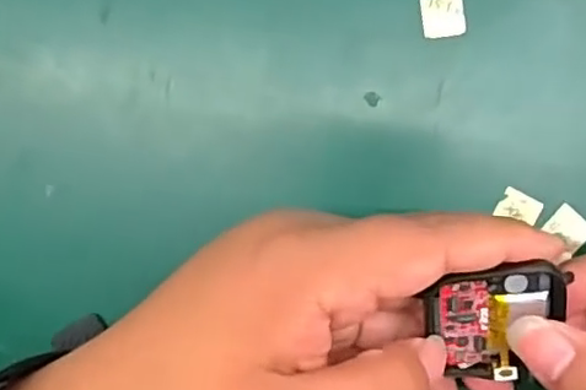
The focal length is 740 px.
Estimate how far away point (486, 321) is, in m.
0.22
